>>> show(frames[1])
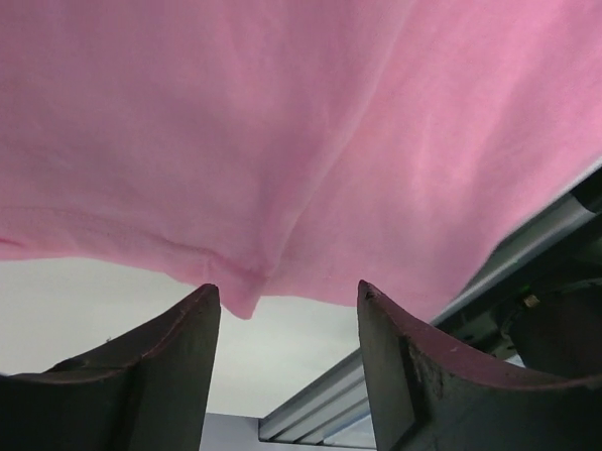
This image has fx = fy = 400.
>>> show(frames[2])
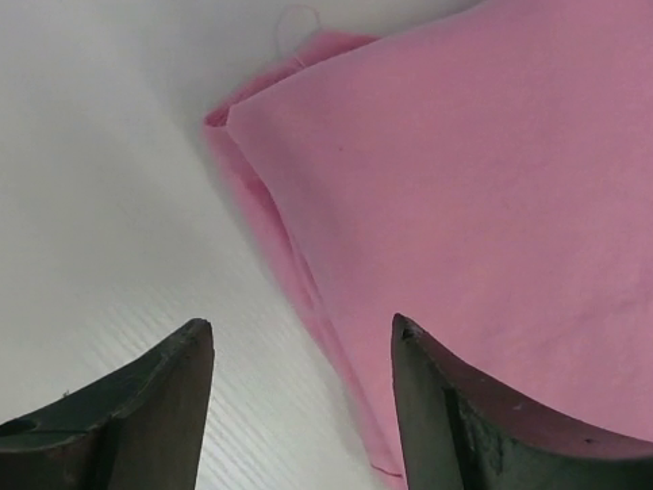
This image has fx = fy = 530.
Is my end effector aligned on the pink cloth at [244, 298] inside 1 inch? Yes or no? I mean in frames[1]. No.
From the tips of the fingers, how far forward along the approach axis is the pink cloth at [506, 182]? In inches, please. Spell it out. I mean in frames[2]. Three inches.
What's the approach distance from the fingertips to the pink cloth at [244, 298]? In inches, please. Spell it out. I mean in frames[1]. One inch.
